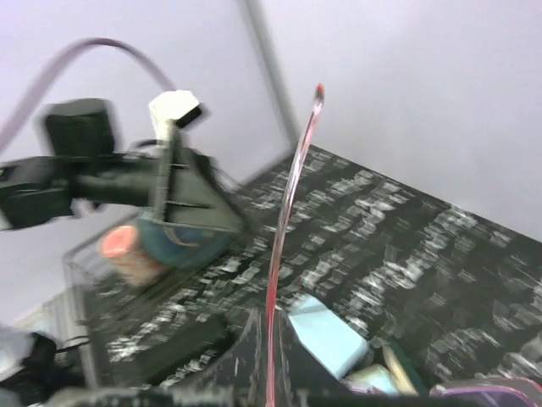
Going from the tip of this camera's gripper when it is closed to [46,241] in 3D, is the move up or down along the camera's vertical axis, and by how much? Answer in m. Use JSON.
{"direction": "down", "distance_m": 0.057}

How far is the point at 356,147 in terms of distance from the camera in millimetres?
810

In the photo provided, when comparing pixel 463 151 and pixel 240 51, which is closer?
pixel 463 151

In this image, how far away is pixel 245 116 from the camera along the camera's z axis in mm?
920

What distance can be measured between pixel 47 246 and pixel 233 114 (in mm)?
547

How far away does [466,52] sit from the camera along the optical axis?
501 millimetres

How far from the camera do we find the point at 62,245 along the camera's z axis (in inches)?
29.81

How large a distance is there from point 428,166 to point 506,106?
19.1 centimetres

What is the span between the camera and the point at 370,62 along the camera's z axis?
653 millimetres

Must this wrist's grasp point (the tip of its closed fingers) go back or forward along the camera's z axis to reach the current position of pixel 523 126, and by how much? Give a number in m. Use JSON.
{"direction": "forward", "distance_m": 0.341}

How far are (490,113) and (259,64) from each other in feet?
1.930

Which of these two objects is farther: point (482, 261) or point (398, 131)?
point (398, 131)

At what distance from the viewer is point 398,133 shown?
0.692 m

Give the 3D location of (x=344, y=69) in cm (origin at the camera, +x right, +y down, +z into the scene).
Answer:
(15.3, -29.9, 72.2)

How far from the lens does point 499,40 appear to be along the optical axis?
0.459 m

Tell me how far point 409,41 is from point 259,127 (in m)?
0.482

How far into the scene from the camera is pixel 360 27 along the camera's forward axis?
625 millimetres

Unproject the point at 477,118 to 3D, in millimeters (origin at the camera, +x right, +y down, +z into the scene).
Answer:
(333, -145, 539)

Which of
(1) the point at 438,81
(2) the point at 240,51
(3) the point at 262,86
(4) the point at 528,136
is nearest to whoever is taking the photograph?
(4) the point at 528,136

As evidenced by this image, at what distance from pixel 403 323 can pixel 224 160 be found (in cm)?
90.3

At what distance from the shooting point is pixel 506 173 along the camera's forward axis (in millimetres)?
540

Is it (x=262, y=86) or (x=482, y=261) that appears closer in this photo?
(x=482, y=261)

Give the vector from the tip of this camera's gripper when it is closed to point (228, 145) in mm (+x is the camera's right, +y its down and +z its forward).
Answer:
(-123, -186, 749)

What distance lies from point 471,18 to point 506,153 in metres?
0.213

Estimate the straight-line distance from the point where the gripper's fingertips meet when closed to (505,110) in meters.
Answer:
0.524

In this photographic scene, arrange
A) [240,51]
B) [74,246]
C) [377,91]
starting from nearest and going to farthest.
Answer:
1. [377,91]
2. [74,246]
3. [240,51]

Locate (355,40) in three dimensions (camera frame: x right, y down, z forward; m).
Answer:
(0.160, -0.329, 0.651)
